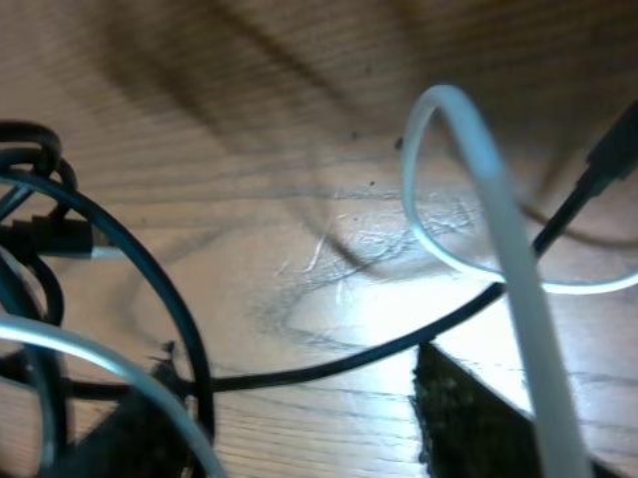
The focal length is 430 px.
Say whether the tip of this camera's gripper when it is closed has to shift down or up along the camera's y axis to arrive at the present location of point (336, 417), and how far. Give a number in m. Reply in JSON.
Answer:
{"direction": "down", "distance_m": 0.046}

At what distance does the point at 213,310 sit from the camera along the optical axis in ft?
0.676

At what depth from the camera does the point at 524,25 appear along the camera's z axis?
13.1cm

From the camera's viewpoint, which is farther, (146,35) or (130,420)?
(146,35)

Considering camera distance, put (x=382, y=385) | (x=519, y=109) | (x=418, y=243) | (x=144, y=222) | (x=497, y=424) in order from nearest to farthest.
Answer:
(x=497, y=424) < (x=519, y=109) < (x=418, y=243) < (x=382, y=385) < (x=144, y=222)

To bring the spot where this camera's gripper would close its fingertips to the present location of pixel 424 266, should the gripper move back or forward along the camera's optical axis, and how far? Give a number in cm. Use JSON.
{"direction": "forward", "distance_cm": 6.8}

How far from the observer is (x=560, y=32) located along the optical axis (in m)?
0.129

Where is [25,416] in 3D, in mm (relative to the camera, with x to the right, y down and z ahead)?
(-217, 132, 303)

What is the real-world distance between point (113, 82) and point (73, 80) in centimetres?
2.6

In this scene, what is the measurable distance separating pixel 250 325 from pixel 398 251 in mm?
80

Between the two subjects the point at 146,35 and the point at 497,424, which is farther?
the point at 146,35

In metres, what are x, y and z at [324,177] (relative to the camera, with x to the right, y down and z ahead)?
(0.002, -0.024, 0.167)

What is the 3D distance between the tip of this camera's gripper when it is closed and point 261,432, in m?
0.139

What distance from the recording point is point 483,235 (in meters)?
0.152

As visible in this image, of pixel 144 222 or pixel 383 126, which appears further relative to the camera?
pixel 144 222

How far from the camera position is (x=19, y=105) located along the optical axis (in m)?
0.217

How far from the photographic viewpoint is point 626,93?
0.127 meters

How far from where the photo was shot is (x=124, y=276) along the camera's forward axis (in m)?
0.223

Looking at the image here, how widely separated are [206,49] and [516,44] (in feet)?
0.368

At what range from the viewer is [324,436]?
0.202 metres

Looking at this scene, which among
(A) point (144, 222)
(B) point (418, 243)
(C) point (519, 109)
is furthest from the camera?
(A) point (144, 222)

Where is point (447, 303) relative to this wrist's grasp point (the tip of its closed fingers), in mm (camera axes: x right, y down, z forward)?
(54, -11, 68)

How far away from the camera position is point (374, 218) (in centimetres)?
16.4

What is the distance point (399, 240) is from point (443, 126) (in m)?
0.043

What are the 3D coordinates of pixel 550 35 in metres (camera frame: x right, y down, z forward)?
(0.067, -0.060, 0.130)

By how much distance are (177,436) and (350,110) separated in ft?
0.387

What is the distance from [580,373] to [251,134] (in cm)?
14.7
